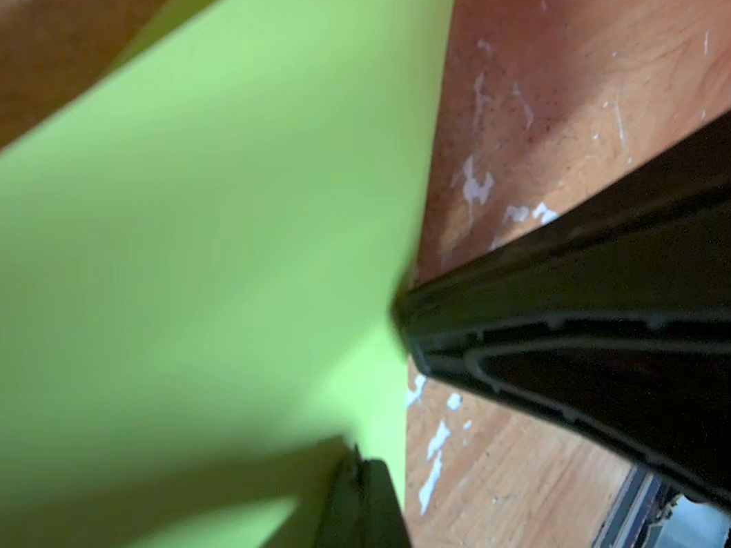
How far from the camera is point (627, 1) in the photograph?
0.491 ft

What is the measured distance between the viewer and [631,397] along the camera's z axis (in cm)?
9.7

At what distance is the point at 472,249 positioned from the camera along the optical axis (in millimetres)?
115

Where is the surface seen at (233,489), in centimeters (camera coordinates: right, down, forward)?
(-2.1, 3.1, 7.6)

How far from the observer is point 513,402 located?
104 mm

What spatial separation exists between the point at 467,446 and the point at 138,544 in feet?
0.293

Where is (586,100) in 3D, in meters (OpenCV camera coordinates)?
(0.069, -0.052, 0.143)

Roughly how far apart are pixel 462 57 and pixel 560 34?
0.046 meters

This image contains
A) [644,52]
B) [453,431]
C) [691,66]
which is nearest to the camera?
[453,431]

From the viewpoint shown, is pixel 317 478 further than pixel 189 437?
Yes

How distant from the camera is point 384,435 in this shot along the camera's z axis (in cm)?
10.2

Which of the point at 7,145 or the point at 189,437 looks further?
the point at 189,437

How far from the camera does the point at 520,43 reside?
111mm

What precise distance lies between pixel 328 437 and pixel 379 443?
0.64 inches

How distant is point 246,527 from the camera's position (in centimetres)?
8.0

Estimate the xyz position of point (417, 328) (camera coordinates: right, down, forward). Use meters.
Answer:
(0.010, 0.010, 0.095)

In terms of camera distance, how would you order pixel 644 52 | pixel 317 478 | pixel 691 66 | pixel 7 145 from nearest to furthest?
pixel 7 145 → pixel 317 478 → pixel 644 52 → pixel 691 66

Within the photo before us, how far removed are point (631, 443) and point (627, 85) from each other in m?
0.124

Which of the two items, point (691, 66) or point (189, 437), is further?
point (691, 66)

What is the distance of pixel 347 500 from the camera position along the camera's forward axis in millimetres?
85

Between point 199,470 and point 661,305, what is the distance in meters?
0.069

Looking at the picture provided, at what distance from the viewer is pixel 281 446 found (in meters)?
0.081
